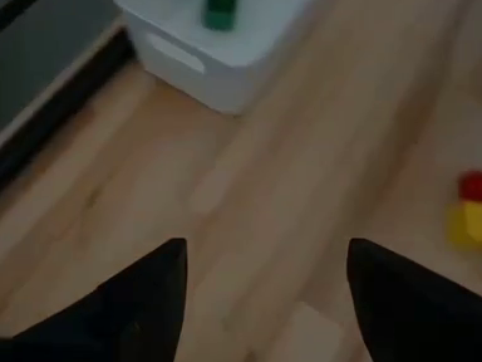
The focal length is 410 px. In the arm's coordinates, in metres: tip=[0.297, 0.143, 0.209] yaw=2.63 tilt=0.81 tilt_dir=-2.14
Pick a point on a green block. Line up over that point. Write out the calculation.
Green block: pixel (226, 14)
Where the gripper would land: (235, 343)
Offset right in the image ≈ -0.009 m
Offset up in the image ≈ 0.291 m
Image right, in the arm's axes = (cos(yaw), sin(yaw)) = (cos(2.63), sin(2.63)) = (-0.872, 0.490)
Image up, in the arm's axes = (-sin(yaw), cos(yaw)) = (-0.490, -0.872)
Move = offset right * image right + offset up * image up = -0.009 * (-0.872, 0.490) + 0.291 * (-0.490, -0.872) = (-0.135, -0.258) m
Goal = tip + move = (0.297, 0.143) + (-0.135, -0.258) = (0.162, -0.115) m
Length of the move = sqrt((-0.135)^2 + (-0.258)^2) = 0.291 m
Lined up before the move (within 0.02 m)? 0.291 >= 0.02, so no
